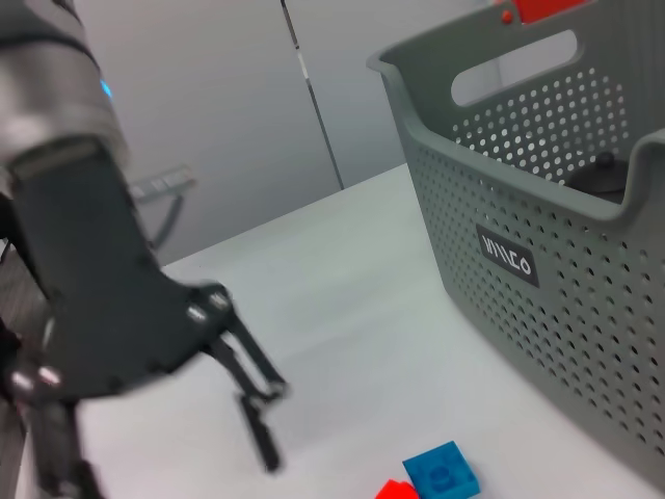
| distance camera to the spot at pixel (211, 17) (cm) | 74 |
| deeper object, the spot at pixel (565, 323) vs the spot at pixel (606, 187) | spot at pixel (606, 187) |
| farthest of the spot at pixel (534, 351) and the spot at pixel (225, 377) | spot at pixel (225, 377) |
| direct distance the spot at pixel (334, 466)–the spot at pixel (583, 134) (cm) | 33 |
| estimated depth of the spot at pixel (583, 134) (cm) | 51 |
| distance from camera to the spot at pixel (334, 466) (cm) | 38 |
